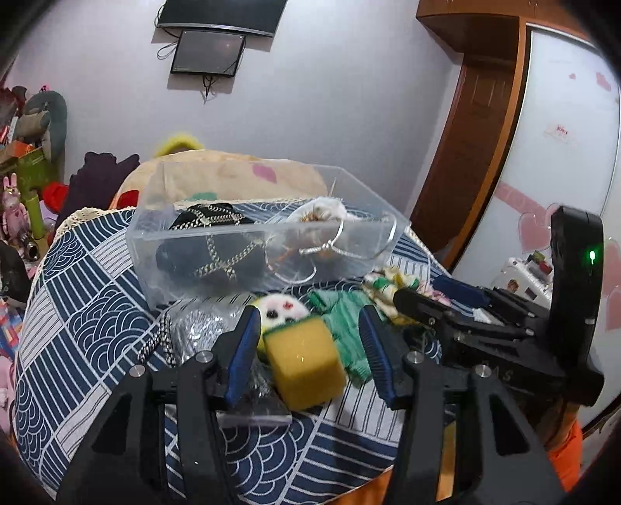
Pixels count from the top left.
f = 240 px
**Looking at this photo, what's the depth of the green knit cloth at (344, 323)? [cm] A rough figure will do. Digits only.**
17

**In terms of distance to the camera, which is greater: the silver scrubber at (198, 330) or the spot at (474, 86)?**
spot at (474, 86)

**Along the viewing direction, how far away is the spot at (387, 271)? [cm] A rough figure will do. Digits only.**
22

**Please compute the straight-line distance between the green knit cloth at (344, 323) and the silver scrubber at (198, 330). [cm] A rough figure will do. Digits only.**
10

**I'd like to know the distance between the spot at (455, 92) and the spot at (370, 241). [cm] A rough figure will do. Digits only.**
252

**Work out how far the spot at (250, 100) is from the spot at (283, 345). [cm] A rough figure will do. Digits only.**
155

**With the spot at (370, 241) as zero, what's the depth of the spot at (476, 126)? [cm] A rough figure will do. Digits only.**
129

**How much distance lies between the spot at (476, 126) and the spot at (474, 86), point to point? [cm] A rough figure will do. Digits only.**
45

